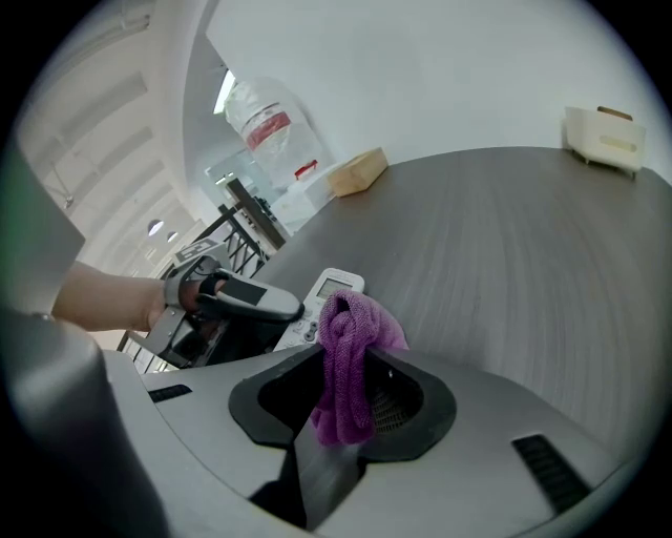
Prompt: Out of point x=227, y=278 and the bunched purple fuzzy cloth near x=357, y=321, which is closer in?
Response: the bunched purple fuzzy cloth near x=357, y=321

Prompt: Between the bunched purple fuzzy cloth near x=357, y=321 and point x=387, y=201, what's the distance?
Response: approximately 11.7in

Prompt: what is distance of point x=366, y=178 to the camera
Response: approximately 17.1in

